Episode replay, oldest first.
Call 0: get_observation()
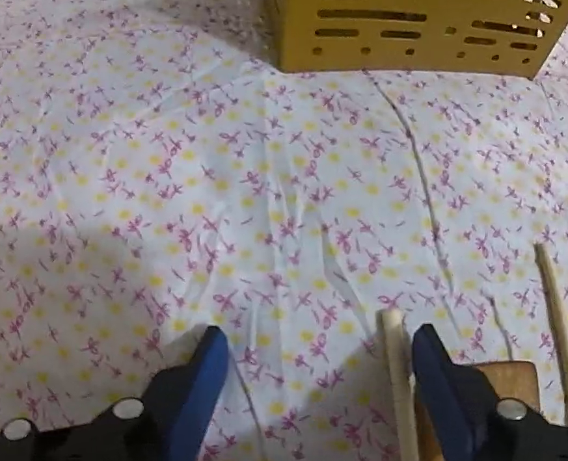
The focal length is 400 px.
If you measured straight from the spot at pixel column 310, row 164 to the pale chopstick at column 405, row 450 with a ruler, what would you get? 0.108 m
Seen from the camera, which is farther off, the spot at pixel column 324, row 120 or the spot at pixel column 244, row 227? the spot at pixel column 324, row 120
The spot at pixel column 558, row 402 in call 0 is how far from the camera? 0.115 m
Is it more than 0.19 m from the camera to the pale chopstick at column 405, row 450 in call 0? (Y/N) N
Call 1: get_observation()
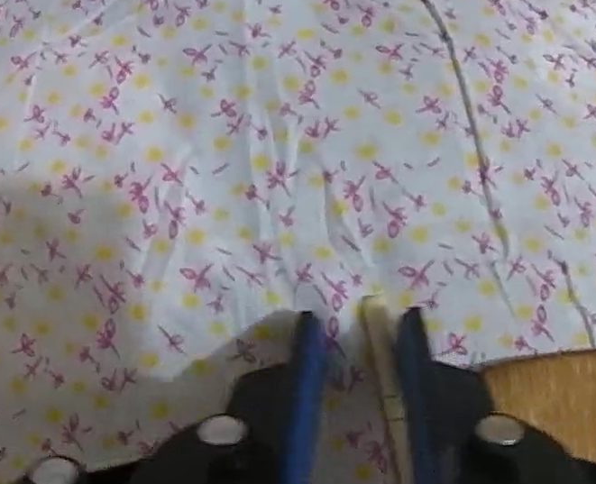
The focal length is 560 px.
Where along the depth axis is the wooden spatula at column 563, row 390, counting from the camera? 0.121 m
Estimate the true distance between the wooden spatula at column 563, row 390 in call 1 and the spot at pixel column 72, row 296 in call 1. 0.122 m
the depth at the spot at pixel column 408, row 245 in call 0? 0.140 m
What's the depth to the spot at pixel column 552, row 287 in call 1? 0.133 m
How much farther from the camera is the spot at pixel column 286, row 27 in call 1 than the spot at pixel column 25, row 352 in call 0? 0.039 m
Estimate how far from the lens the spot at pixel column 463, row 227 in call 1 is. 0.138 m
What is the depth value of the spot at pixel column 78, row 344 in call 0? 0.120 m
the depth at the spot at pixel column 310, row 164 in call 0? 0.152 m
